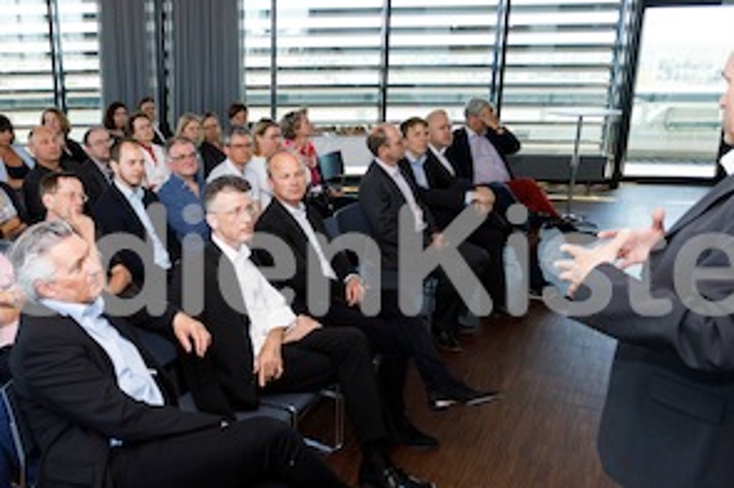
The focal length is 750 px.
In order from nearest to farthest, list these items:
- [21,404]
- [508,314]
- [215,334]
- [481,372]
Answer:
[21,404] < [215,334] < [481,372] < [508,314]

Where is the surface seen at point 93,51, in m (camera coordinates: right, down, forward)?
(-3.99, -2.82, 10.48)

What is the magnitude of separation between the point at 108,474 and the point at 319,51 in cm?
974

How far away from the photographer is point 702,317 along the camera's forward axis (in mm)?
1641

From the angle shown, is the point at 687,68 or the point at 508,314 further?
the point at 687,68

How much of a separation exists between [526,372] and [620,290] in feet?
10.6

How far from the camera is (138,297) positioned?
3137 millimetres

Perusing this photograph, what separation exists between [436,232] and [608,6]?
6.91 metres

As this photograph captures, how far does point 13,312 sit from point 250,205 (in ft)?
3.76

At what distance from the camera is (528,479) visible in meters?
3.61

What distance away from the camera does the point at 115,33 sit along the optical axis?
33.5 ft

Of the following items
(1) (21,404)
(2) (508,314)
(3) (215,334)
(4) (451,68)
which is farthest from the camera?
(4) (451,68)

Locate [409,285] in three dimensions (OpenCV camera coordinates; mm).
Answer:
(209, 229, 4221)

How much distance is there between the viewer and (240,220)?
318 cm

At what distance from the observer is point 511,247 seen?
239 inches

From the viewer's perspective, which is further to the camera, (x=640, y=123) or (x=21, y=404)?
(x=640, y=123)

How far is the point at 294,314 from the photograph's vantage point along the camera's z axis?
344 centimetres

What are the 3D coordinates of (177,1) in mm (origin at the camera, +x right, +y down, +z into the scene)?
(-2671, -3405, 10314)

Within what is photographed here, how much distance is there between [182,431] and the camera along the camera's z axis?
2209 mm

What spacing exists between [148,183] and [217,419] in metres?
3.46

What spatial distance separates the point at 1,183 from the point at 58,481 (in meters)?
3.73

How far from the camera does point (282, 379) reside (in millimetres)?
3034

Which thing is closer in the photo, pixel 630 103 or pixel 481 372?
pixel 481 372
